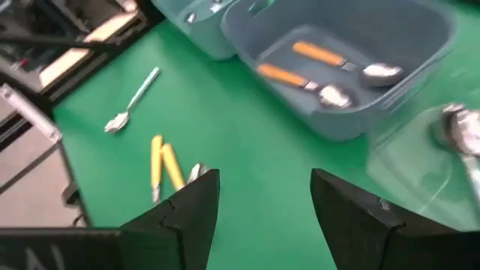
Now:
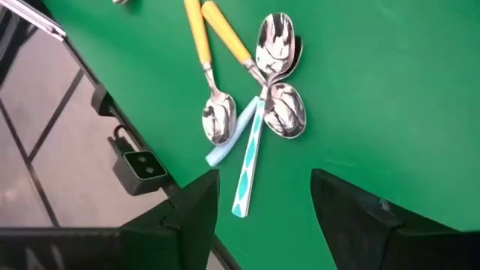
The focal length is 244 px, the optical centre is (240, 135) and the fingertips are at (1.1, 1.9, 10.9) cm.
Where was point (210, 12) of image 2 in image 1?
[166, 152]
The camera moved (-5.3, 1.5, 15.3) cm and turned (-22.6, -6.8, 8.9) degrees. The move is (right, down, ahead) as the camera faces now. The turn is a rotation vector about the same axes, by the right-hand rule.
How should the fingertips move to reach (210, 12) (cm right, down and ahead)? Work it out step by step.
In image 1: (166, 152)
Lens distortion: small
Corrected for the turn = (166, 152) rotated by (22.6, 6.8, -8.9) degrees = (190, 64)
Shift in y = 64 - 12 = 52 px
Pixels from centre = 64 - 135 = -71 px
Depth = (focal length * move down - pixels from centre * move ahead) / shift = (244 * 1.5 - (-71) * 15.3) / 52 = (366 - (-1086.3)) / 52 = 1452.3 / 52 = 27.9 cm
Right of the camera = (x - centre x) * depth / focal length = (210 - 240) * 27.9 / 244 = -3.4 cm
Down from the camera = (y - centre y) * depth / focal length = (12 - 135) * 27.9 / 244 = -14.1 cm
From the fingertips = (right, down, depth) - fingertips = (-3.4, -14.1, 27.9) - (1.1, 1.9, 10.9) = (-4.5, -16.0, 17.0) cm
Would the fingertips close on that exact spot? no
